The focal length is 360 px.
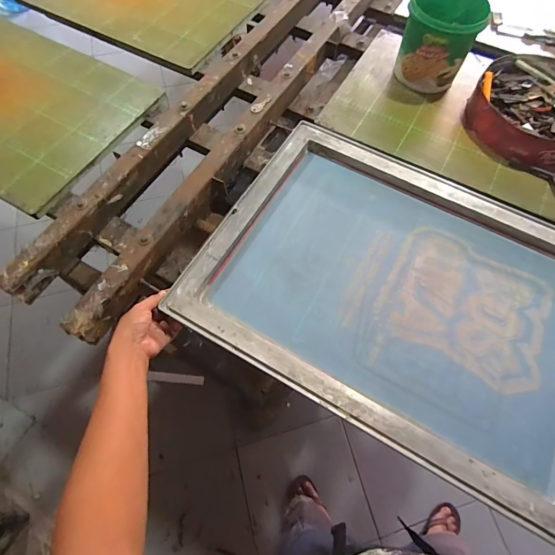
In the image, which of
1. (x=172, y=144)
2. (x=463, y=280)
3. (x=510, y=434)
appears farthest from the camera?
(x=172, y=144)

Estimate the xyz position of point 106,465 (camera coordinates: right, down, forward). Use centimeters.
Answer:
(-17.9, 19.7, 40.2)

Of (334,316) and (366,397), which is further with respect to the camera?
(334,316)

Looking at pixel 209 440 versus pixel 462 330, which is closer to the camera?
pixel 462 330

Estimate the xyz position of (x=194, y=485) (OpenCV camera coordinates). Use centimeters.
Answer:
(-27.7, 70.0, 128.1)

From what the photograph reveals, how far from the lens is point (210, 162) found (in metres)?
0.690

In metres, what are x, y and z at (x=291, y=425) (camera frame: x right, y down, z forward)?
(0.056, 0.534, 1.343)

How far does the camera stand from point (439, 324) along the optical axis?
1.914ft

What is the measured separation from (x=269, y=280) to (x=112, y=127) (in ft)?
1.643

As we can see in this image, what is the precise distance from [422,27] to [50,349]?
5.379 feet

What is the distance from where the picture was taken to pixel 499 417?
531mm

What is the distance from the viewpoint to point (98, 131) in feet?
2.554

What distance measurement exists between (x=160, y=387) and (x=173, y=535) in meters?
0.457

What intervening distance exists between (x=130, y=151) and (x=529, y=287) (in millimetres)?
773

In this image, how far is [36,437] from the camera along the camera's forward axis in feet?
4.491

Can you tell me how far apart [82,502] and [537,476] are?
1.865ft

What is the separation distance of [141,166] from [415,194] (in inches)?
20.80

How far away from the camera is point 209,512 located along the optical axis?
1.261 m

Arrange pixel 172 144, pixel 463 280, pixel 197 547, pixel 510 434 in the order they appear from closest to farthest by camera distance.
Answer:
pixel 510 434, pixel 463 280, pixel 172 144, pixel 197 547

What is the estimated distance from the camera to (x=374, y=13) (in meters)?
0.989

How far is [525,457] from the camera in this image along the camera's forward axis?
1.683ft

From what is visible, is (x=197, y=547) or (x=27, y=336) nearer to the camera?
(x=197, y=547)

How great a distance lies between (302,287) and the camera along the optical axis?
616 mm
